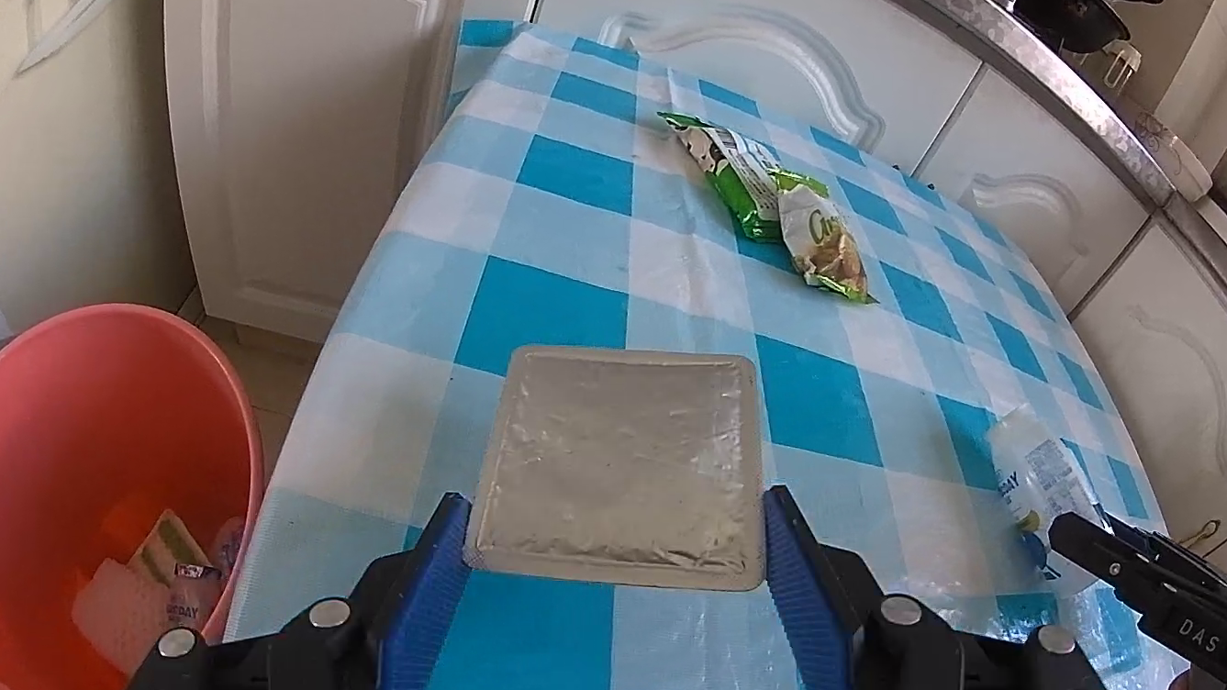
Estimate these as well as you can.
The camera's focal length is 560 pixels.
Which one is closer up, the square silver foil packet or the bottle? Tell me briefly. The square silver foil packet is the nearer one.
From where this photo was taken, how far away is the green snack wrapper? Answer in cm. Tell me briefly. Approximately 30.0 centimeters.
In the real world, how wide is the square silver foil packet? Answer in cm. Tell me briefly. The square silver foil packet: about 6.3 centimeters.
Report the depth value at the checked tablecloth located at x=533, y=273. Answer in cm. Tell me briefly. Looks like 21.0 centimeters.
